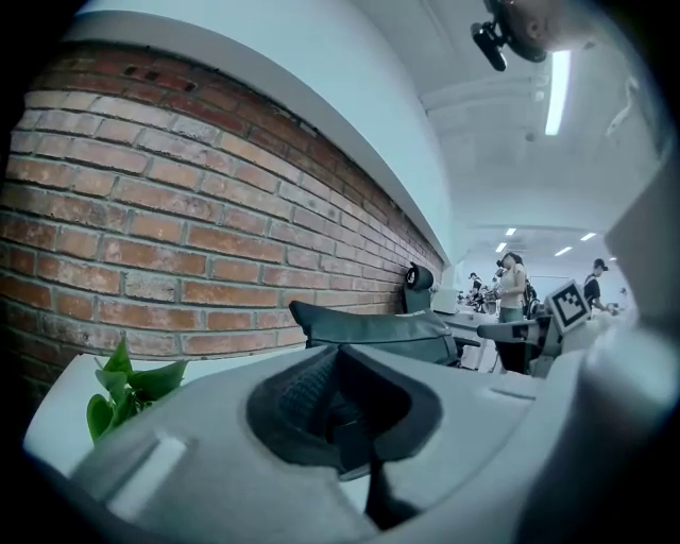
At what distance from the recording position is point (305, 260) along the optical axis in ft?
1.540

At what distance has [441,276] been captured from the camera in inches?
90.96

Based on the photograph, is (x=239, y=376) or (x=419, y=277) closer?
(x=239, y=376)

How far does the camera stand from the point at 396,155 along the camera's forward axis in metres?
0.583

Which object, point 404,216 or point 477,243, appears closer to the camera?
point 404,216

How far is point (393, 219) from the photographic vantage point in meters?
0.875

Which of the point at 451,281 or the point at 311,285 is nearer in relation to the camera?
the point at 311,285

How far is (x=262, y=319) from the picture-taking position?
38.3cm

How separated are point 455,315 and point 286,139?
189.1 centimetres

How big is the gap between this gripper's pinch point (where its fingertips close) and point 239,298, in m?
0.334

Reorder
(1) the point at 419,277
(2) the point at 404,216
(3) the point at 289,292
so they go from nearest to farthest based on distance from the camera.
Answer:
1. (3) the point at 289,292
2. (1) the point at 419,277
3. (2) the point at 404,216

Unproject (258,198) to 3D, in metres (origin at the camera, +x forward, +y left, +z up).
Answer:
(0.351, 0.199, 0.175)

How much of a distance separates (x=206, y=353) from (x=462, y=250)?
10.092 feet

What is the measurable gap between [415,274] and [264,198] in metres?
0.866

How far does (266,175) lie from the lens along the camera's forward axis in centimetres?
35.6

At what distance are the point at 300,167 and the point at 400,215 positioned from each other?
71.2 centimetres

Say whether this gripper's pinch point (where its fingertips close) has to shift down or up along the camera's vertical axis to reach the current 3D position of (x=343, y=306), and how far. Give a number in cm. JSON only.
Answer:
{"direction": "down", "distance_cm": 9.1}

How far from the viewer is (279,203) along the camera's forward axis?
395mm

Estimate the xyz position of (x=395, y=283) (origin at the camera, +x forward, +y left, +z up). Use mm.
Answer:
(954, -343, -85)

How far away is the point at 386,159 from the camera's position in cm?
51.0

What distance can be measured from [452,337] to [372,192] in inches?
26.02

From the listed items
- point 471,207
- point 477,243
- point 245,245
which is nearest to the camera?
point 245,245

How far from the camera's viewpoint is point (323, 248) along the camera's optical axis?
1.696 ft

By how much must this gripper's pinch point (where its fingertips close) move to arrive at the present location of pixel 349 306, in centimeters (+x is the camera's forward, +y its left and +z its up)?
(52.7, -2.9, -9.7)

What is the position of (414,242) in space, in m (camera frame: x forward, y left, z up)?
(1.179, -0.585, 0.208)

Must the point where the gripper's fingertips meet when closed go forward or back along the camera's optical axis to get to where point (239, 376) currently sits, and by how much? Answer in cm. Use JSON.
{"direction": "back", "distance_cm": 4.5}

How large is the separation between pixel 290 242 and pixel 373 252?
1.399 ft
